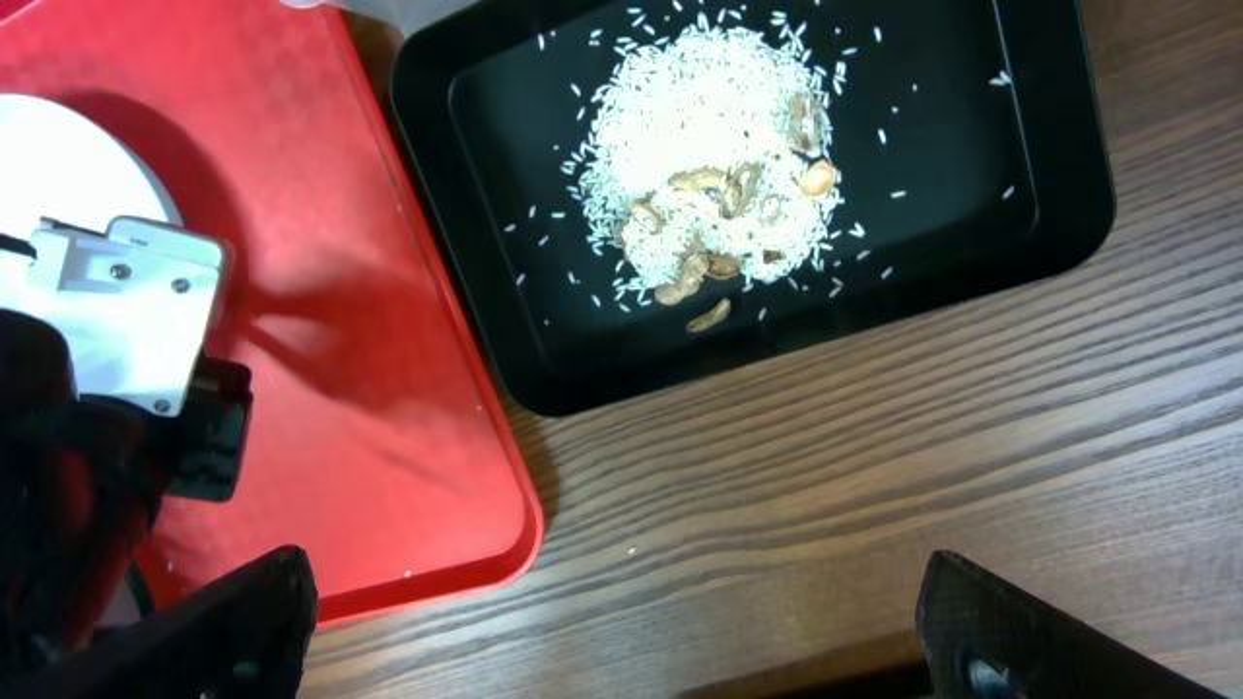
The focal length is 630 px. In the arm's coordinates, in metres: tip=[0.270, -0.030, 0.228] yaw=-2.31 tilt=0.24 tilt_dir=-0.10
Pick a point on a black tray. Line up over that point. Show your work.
Black tray: pixel (985, 138)
Where the gripper would land: (683, 309)
Gap right in the image ≈ 0.131 m
Gap up in the image ≈ 0.083 m
Image right, in the arm's axes = (cos(yaw), sin(yaw)) = (cos(-2.31), sin(-2.31)) = (-0.674, -0.739)
Image up, in the arm's axes = (-sin(yaw), cos(yaw)) = (0.739, -0.674)
Move = gap right · image right + gap up · image up = 0.131 · (-0.674, -0.739) + 0.083 · (0.739, -0.674) = (-0.027, -0.153) m
New position = tip + move = (0.270, -0.030) + (-0.027, -0.153) = (0.243, -0.183) m
Length of the move = √((-0.027)² + (-0.153)²) = 0.155 m
Lined up already (within 0.02 m)? 0.155 ≥ 0.02, so no
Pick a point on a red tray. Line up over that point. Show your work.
Red tray: pixel (385, 482)
Where the gripper would land: (683, 309)
Gap right in the image ≈ -0.176 m
Gap up in the image ≈ -0.113 m
Image right, in the arm's axes = (cos(yaw), sin(yaw)) = (cos(-2.31), sin(-2.31)) = (-0.674, -0.739)
Image up, in the arm's axes = (-sin(yaw), cos(yaw)) = (0.739, -0.674)
Move = gap right · image right + gap up · image up = -0.176 · (-0.674, -0.739) + (-0.113) · (0.739, -0.674) = (0.035, 0.206) m
New position = tip + move = (0.270, -0.030) + (0.035, 0.206) = (0.305, 0.176) m
Length of the move = √(0.035² + 0.206²) = 0.209 m
Lined up already (within 0.02 m)? 0.209 ≥ 0.02, so no
